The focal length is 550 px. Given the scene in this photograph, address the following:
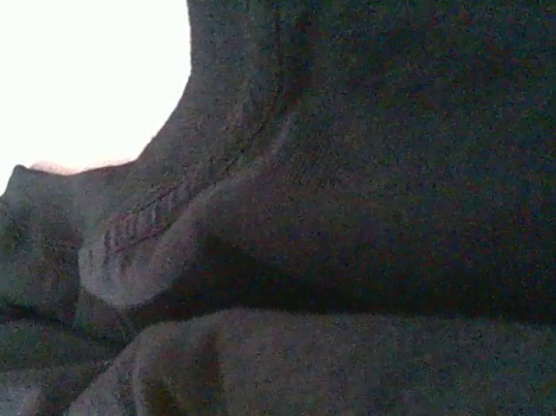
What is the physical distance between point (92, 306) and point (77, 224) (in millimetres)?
25

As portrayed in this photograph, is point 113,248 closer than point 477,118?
No

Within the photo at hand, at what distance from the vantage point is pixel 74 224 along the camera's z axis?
0.16 meters

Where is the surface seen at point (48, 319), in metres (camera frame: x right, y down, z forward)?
(-0.076, 0.037, 0.174)

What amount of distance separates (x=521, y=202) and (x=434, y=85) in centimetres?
1.9

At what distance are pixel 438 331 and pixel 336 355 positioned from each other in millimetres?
12

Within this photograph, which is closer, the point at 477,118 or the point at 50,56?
the point at 477,118

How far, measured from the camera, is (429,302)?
78 mm

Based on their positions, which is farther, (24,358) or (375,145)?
(24,358)

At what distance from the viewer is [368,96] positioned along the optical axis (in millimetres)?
80

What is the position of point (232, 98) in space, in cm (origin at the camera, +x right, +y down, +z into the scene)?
(-0.8, -1.9, 9.8)

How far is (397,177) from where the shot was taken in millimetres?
77

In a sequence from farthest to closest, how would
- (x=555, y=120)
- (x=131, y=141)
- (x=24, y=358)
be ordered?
1. (x=24, y=358)
2. (x=131, y=141)
3. (x=555, y=120)

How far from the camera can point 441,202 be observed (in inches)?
2.87

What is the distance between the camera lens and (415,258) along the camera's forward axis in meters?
0.08

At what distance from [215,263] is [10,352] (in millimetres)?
102

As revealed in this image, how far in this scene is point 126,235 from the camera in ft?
0.40

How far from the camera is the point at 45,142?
168 mm

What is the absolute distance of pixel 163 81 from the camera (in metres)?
0.12

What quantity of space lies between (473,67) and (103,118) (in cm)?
9.5

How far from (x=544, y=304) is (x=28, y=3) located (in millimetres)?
143

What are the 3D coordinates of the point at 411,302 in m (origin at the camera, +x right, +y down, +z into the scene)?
(0.019, 0.014, 0.080)

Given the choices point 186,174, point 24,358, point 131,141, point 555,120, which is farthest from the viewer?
point 24,358
